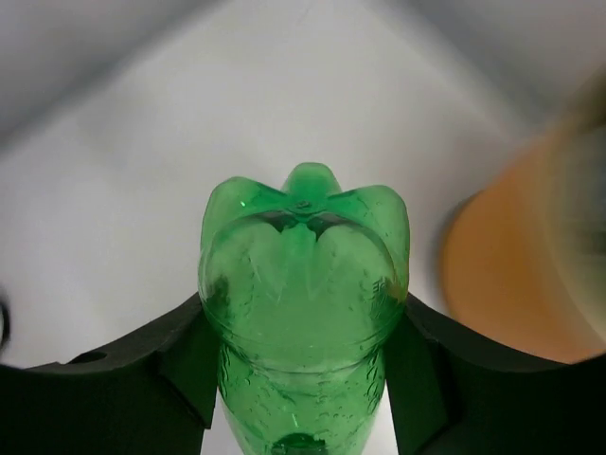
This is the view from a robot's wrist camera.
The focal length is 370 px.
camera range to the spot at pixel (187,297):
47.5 centimetres
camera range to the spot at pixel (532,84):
48.0 centimetres
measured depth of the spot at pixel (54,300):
49.1 centimetres
